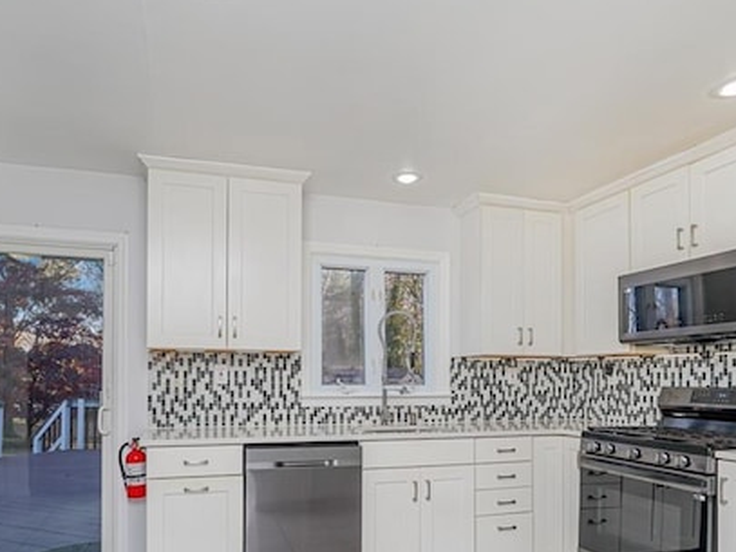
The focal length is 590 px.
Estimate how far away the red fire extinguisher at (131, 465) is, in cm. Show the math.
Opposite edges: (132, 438), (131, 500)
Actual span ≈ 35.1 cm
Span in the image = √((132 - 131)² + (500 - 438)²) = 62 px
Depth = focal length × actual span / span in the image = 590 × 35.1 / 62 = 334.0 cm
